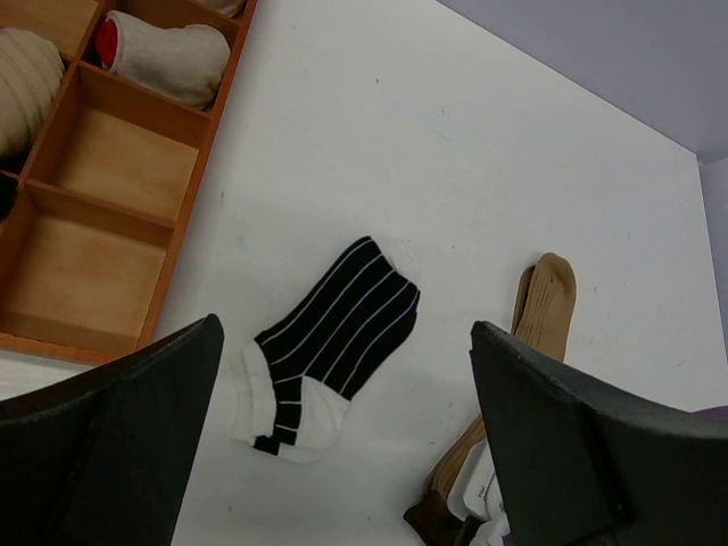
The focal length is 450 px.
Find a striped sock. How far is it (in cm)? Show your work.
Location: (341, 329)
Edges: (240, 441), (418, 272)
Apparent size = √((418 − 240)² + (441 − 272)²) = 245 px
Physical size ≈ 19.2 cm
Depth = focal length × physical size ÷ apparent size = 450 × 19.2 ÷ 245 = 35.3 cm
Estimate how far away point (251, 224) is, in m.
0.349
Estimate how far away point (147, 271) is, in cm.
30.3
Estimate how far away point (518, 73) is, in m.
0.554
